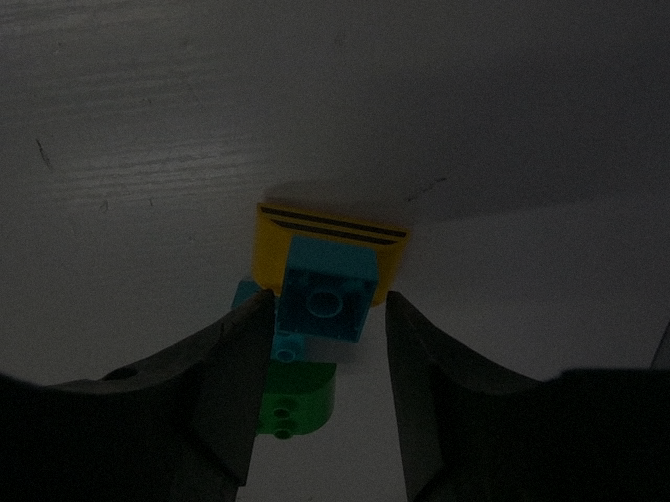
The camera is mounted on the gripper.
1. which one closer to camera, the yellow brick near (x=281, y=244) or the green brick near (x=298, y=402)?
yellow brick
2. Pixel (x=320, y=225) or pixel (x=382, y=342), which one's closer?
pixel (x=320, y=225)
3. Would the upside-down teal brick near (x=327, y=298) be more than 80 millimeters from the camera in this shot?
yes
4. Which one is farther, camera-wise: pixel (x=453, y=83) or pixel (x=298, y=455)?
pixel (x=298, y=455)
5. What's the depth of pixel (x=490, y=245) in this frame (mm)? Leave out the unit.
181
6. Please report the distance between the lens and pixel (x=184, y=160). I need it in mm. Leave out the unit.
159
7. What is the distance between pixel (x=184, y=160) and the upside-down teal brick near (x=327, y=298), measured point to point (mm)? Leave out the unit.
77
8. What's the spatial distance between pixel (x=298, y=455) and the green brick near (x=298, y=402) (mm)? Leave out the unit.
118
